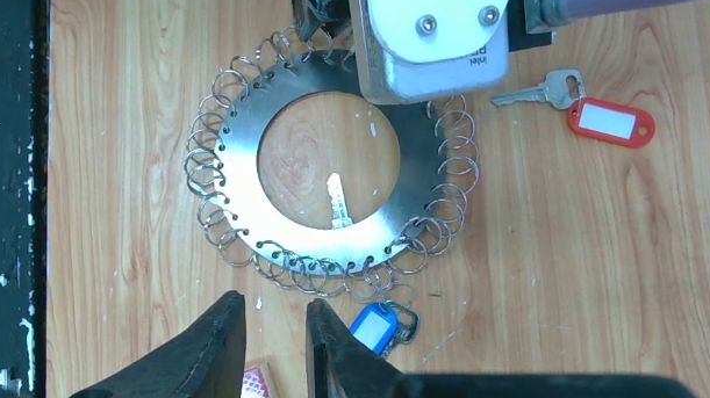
one word, left or right: which side of the red-tagged key located at 611,121 is the blue-tagged key located at 372,326 on in the picture? left
Imagine someone sliding the key blade located at 338,203 over to the red-tagged key located at 611,121. Right or left, in the image? right
On the screen, which way vertically is the key blade located at 338,203 from the blue-tagged key located at 372,326? Up or down? up
Would a 2.1 inches advance of the gripper leave its fingertips short of the spot where they're even with the key blade located at 338,203? Return a boolean. true
In this photo, which way must the red-tagged key located at 611,121 travel vertically to reach the blue-tagged key located at 372,326: up or down? down
